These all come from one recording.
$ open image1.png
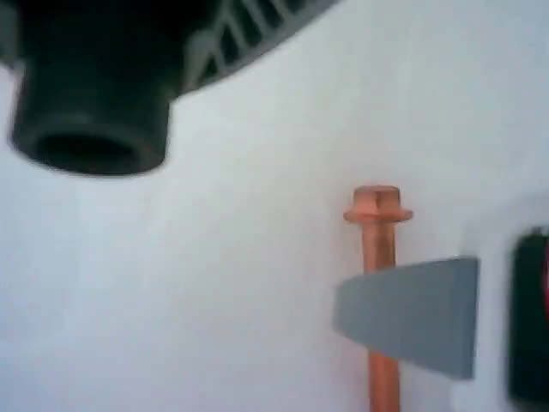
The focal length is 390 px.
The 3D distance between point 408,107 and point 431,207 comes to 0.068 m.
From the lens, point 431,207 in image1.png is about 0.253 m away.
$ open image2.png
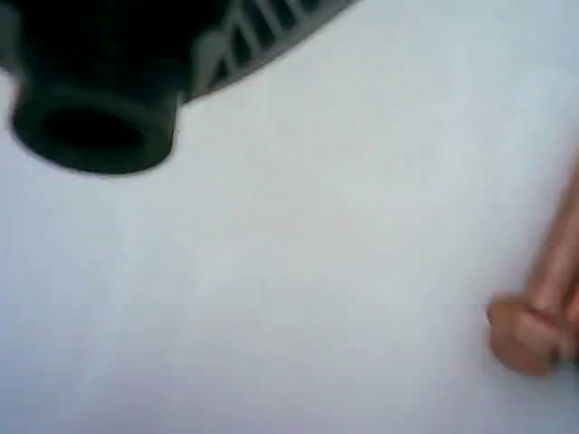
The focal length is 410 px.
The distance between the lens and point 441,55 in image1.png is 0.258 m.
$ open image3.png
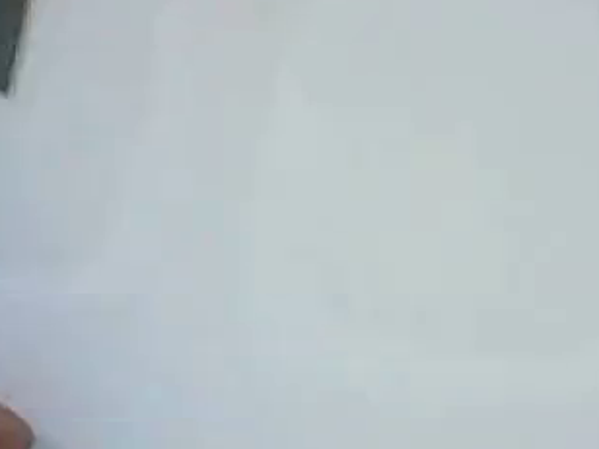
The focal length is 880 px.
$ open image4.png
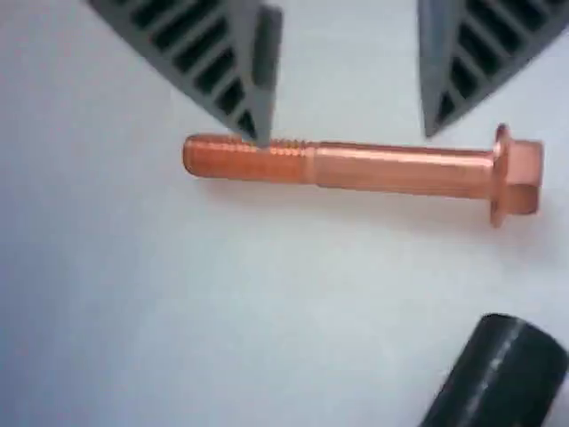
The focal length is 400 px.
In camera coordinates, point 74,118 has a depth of 0.182 m.
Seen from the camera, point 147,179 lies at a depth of 0.194 m.
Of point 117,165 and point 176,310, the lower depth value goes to point 117,165.
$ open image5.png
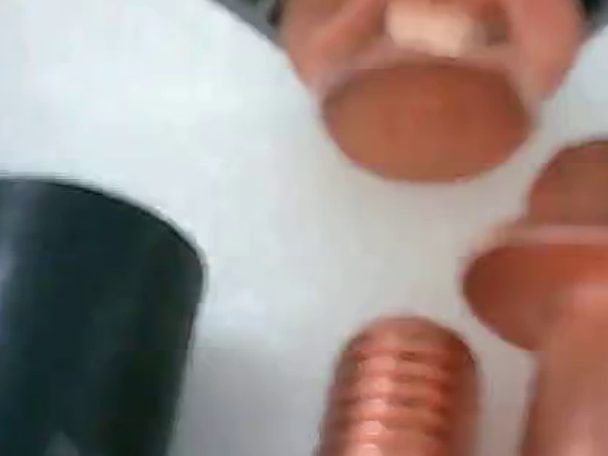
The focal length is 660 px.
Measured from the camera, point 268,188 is 0.118 m away.
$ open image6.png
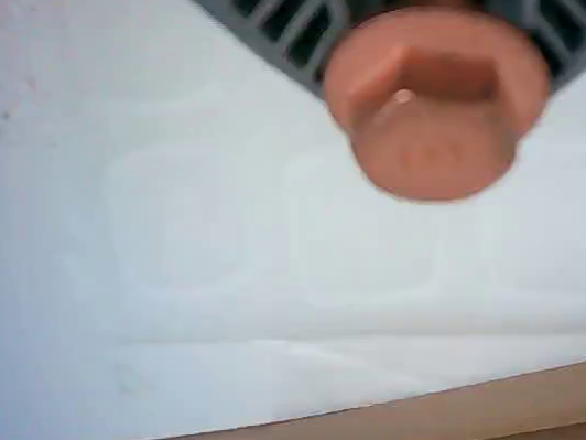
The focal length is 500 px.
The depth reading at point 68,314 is 0.297 m.
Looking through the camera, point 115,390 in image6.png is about 0.291 m away.
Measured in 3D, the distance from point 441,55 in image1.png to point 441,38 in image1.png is 0.012 m.
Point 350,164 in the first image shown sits 0.257 m from the camera.
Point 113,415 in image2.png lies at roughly 0.247 m from the camera.
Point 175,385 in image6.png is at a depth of 0.297 m.
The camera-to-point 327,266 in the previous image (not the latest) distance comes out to 0.129 m.
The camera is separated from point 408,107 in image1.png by 0.257 m.
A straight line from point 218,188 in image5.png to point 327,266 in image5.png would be 0.027 m long.
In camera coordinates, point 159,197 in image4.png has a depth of 0.197 m.
